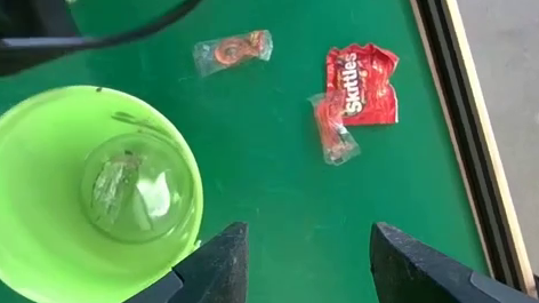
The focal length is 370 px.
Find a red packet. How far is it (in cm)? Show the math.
Location: (360, 66)
Opposite edges: (362, 47), (362, 124)
Span in pixels = 124 - 47 = 77 px
Real span ≈ 7.4 cm
Distance from the camera = focal length × real span / span in pixels = 370 × 7.4 / 77 = 35.6 cm
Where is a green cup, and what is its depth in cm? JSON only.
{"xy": [65, 264], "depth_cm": 28.5}
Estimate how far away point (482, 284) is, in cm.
6.9
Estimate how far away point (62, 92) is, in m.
0.23
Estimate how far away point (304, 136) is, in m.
0.37
